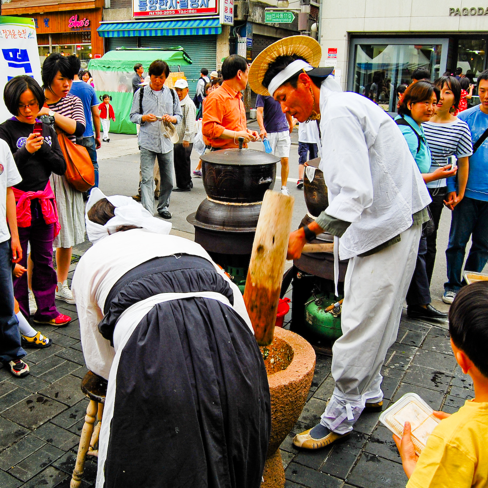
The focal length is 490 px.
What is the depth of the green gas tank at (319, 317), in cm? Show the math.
Opposite edges: (323, 293), (323, 341)
Real span ~ 36.8 cm
Span in pixels = 341 - 293 = 48 px
Depth = focal length * real span / span in pixels = 490 * 36.8 / 48 = 375.7 cm
